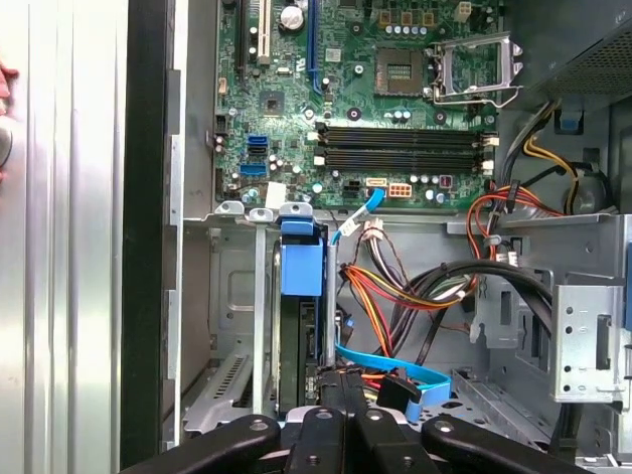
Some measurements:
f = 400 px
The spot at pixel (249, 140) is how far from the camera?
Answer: 0.337 m
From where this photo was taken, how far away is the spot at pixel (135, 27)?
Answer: 0.187 m
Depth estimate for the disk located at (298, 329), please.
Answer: 0.210 m
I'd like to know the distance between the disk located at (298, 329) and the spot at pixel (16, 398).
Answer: 0.316 m
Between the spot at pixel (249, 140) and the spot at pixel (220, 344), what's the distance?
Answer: 0.181 m
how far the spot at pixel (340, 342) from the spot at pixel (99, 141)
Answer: 0.281 m
